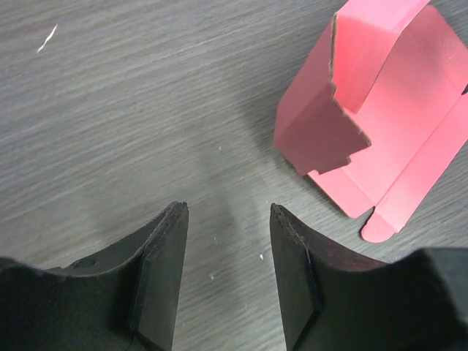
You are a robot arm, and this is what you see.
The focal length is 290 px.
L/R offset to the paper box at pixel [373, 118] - right 11cm
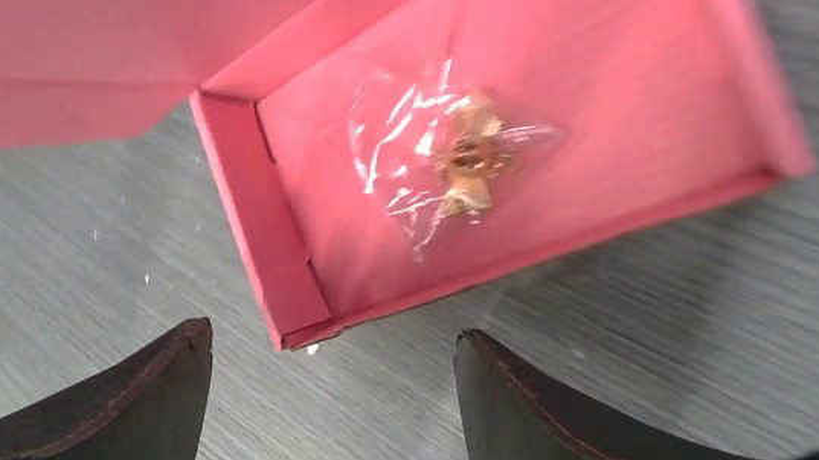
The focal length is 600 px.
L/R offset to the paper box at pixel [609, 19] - right 6cm
